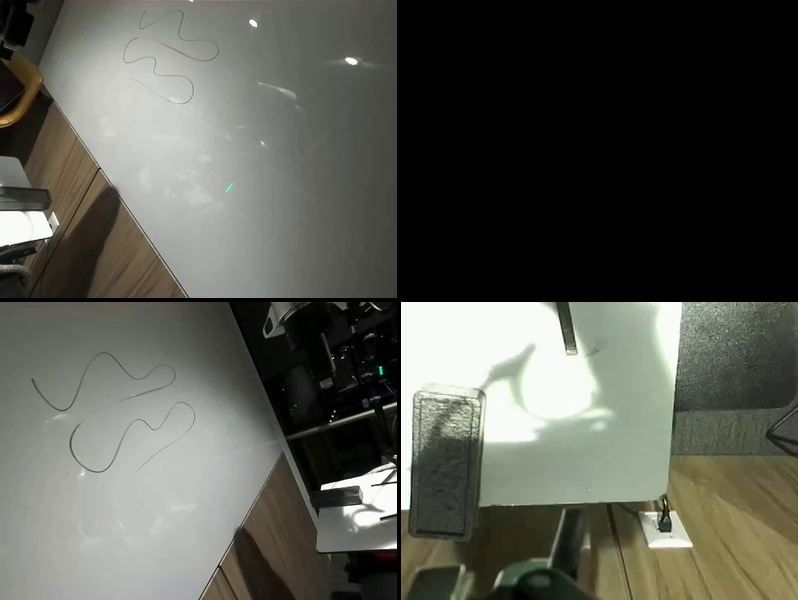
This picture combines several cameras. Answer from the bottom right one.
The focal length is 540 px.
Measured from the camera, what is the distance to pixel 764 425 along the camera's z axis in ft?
4.463

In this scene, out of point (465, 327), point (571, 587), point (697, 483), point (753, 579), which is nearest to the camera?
point (571, 587)

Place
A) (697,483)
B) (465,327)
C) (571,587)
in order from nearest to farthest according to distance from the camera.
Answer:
(571,587), (465,327), (697,483)

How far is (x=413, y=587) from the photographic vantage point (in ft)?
0.362

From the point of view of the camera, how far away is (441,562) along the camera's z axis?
91.8 cm

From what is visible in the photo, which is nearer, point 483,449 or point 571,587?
point 571,587

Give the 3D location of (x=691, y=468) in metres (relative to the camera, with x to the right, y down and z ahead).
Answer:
(0.224, 0.043, 1.290)

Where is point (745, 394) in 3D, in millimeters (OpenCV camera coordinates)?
(147, -58, 533)

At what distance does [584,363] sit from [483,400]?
0.085 meters

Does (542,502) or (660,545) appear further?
(660,545)

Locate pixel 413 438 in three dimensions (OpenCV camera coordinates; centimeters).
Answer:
(-14.6, -0.9, 43.9)

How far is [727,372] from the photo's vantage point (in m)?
0.523

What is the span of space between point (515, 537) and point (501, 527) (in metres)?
0.051

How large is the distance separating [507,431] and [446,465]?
0.055 meters

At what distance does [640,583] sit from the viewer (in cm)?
83.5

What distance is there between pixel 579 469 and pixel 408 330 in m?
0.170

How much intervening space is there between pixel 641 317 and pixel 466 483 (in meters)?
0.192

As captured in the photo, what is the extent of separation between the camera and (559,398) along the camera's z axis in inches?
17.42

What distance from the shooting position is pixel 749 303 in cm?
50.2

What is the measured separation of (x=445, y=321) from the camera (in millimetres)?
418

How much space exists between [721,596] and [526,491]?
454 mm

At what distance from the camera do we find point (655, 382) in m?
0.442

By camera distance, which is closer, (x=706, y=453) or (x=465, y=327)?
(x=465, y=327)
